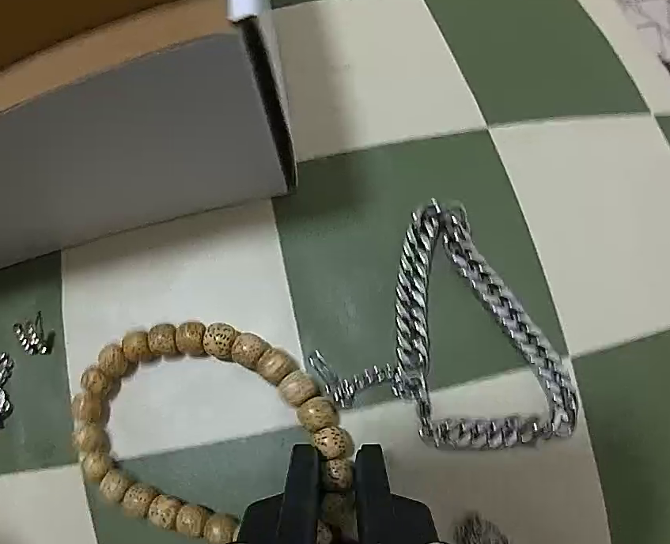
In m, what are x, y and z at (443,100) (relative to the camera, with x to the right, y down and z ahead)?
(0.038, -0.062, 0.163)

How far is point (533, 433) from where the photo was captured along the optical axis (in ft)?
0.406

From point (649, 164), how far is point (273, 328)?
0.484 ft

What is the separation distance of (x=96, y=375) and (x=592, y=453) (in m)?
0.151

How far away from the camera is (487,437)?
4.89 inches

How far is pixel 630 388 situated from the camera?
12.7cm

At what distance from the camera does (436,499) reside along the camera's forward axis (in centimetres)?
12.0

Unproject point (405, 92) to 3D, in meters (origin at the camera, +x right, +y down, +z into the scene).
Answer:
(0.025, -0.064, 0.164)

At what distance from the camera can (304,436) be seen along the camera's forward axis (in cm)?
12.8

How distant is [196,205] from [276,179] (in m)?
0.026

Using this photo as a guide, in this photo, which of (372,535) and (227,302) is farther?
(227,302)

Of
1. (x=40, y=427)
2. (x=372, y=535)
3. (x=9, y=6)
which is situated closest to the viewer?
(x=372, y=535)

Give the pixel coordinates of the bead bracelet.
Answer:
[150,352]

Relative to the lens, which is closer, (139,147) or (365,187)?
(139,147)

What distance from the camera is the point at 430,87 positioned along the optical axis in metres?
0.165

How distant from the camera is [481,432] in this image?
4.92 inches

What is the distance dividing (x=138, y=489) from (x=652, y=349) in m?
0.164

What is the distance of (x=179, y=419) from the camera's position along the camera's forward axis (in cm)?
13.1
